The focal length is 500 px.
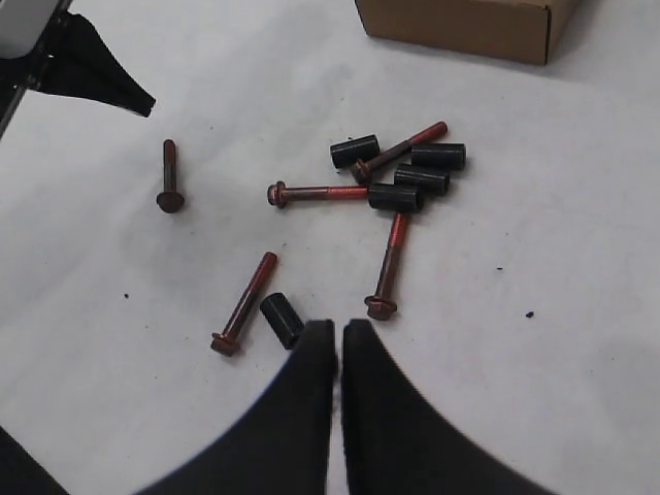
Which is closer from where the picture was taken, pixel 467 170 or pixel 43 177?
pixel 467 170

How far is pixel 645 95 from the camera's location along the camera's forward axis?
0.323 metres

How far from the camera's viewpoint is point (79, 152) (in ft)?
1.519

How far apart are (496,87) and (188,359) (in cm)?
28.2

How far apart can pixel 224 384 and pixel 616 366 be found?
0.729ft

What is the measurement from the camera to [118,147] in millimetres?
450

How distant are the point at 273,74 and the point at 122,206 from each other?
16.7cm

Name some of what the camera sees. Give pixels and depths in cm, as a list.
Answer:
- single sleeve [281, 320]: 31.1 cm

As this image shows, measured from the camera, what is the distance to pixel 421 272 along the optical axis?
31.3 cm

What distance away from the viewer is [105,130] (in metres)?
0.466

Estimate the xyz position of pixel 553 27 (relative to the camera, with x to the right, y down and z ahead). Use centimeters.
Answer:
(14.0, -12.7, 32.9)

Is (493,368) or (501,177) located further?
(501,177)

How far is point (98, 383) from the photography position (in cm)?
34.6

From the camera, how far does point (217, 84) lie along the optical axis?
1.477 feet

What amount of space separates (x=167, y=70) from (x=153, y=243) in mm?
185

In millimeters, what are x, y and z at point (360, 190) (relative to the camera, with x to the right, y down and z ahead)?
(17, -24, 347)

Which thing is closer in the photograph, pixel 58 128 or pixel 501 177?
pixel 501 177

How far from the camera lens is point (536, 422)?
0.259 metres
